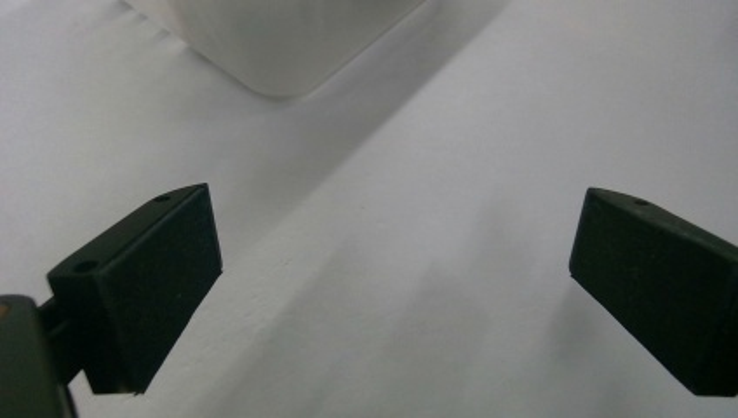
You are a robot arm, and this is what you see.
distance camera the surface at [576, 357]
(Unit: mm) Roughly 113 mm.
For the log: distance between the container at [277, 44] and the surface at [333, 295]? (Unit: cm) The distance is about 10.1 cm.
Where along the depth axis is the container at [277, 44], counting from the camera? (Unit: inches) 5.9 in or so.
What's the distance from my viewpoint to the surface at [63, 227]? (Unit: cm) It's about 15.1 cm away.
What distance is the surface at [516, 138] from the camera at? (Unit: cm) Looks like 15.5 cm.
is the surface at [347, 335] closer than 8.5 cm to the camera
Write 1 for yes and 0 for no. 0
